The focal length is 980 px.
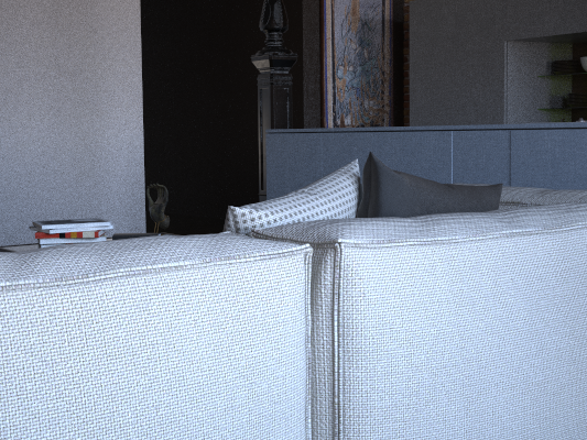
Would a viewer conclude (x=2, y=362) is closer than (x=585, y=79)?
Yes

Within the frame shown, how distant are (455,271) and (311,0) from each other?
654cm

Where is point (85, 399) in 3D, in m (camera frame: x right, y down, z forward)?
(-0.29, 0.26, 1.37)

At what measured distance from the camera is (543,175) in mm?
3867

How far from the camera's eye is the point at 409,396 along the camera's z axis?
1.75 metres

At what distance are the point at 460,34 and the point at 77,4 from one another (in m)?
2.78

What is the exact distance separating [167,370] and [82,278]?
189 millimetres

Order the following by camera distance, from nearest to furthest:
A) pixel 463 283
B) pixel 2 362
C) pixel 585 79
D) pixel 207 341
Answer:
pixel 2 362 → pixel 207 341 → pixel 463 283 → pixel 585 79

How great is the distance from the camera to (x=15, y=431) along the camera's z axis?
1.30 meters

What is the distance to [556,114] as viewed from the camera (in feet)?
24.0

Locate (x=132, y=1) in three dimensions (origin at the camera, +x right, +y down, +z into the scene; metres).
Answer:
(-1.18, -1.61, 7.11)

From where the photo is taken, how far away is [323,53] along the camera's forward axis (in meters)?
8.15

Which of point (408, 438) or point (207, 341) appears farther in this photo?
point (408, 438)

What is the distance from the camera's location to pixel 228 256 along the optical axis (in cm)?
156

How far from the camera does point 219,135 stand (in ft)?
30.1

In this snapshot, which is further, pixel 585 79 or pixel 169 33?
pixel 169 33

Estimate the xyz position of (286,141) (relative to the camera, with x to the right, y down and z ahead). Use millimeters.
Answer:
(-37, -415, 5163)

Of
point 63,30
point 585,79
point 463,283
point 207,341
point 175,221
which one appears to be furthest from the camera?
point 175,221

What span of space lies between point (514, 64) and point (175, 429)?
5.98m

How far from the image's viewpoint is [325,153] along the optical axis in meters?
4.91

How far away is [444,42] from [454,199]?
5.34 metres

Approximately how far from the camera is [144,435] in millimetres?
1417

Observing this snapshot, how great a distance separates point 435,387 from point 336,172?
627 millimetres
